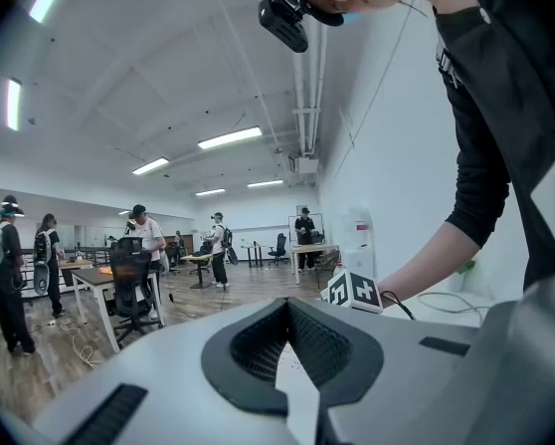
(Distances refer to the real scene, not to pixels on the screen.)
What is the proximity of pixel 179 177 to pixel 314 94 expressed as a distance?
4.967 metres

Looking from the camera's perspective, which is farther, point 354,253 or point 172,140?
point 172,140

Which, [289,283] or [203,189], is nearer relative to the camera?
[289,283]

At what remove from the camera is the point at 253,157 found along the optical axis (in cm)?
425.1

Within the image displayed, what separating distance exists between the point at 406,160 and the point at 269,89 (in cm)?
258.6

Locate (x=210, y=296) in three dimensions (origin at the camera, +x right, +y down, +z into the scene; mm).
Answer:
(-1327, 1436, 2643)

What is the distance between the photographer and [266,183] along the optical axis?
4980mm

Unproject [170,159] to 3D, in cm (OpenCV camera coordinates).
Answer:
(-311.2, -183.8, 372.3)

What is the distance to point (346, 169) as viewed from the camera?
83.97 inches

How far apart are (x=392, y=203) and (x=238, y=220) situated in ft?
16.451

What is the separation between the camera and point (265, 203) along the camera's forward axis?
5360mm

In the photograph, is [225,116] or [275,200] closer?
[225,116]

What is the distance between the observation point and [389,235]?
3.874ft

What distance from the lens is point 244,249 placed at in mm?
5478

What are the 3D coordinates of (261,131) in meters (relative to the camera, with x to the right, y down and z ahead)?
(-0.285, -1.539, 2.346)

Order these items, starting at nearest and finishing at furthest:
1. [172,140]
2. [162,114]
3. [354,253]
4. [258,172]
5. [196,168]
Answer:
[354,253] → [162,114] → [172,140] → [196,168] → [258,172]

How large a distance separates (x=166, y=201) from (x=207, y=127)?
331.5cm

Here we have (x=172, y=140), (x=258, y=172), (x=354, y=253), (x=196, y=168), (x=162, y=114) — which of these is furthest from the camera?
(x=258, y=172)

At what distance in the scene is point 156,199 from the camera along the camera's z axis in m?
4.365

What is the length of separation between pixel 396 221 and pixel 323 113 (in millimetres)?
2703

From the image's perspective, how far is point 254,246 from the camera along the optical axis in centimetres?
502.0

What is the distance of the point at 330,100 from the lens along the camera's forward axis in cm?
203.7

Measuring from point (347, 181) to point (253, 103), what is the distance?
230.4 centimetres
